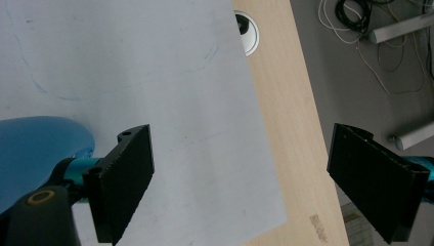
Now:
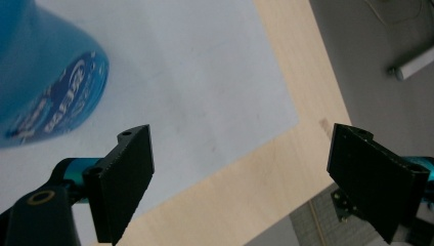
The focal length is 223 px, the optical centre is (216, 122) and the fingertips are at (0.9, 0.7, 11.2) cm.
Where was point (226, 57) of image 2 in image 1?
[220, 148]
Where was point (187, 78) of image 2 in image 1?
[176, 166]
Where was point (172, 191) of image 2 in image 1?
out of view
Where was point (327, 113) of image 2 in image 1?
[318, 208]
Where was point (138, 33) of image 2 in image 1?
[133, 116]
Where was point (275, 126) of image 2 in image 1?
[262, 223]
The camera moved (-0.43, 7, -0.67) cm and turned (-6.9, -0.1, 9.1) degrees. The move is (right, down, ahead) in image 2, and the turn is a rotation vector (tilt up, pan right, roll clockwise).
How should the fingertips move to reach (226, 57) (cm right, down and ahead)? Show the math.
Same point in image 1: (220, 148)
Lens distortion: small
Without the rotation = (220, 148) rotated by (6.9, 0.1, -9.1) degrees = (222, 120)
Parallax in y = 120 - 57 = 63 px
Pixels from centre = 120 - 122 = -2 px
Depth = (focal length × move down - pixels from centre × move ahead) / parallax = (223 × 7 - (-2) × (-0.67)) / 63 = (1561 - 1.34) / 63 = 1559.66 / 63 = 24.8 cm
Right of the camera = (x - centre x) × depth / focal length = (226 - 216) × 24.8 / 223 = 1.1 cm
Down from the camera = (y - centre y) × depth / focal length = (57 - 122) × 24.8 / 223 = -7.2 cm
Offset = (right, down, depth) - fingertips = (1.1, -7.2, 24.8) - (0.9, 0.7, 11.2) = (0.2, -7.9, 13.6) cm
Between the fingers? no
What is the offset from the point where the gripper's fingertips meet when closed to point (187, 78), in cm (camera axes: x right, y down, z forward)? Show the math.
Same point in image 1: (176, 166)
Lens distortion: small
Without the rotation = (176, 166) rotated by (6.9, 0.1, -9.1) degrees = (182, 144)
Parallax in y = 144 - 78 = 66 px
Pixels from centre = 144 - 122 = 22 px
Depth = (focal length × move down - pixels from centre × move ahead) / parallax = (223 × 7 - 22 × (-0.67)) / 66 = (1561 - (-14.74)) / 66 = 1575.74 / 66 = 23.9 cm
Right of the camera = (x - centre x) × depth / focal length = (187 - 216) × 23.9 / 223 = -3.1 cm
Down from the camera = (y - centre y) × depth / focal length = (78 - 122) × 23.9 / 223 = -4.7 cm
Offset = (right, down, depth) - fingertips = (-3.1, -4.7, 23.9) - (0.9, 0.7, 11.2) = (-4.0, -5.4, 12.7) cm
Between the fingers? no
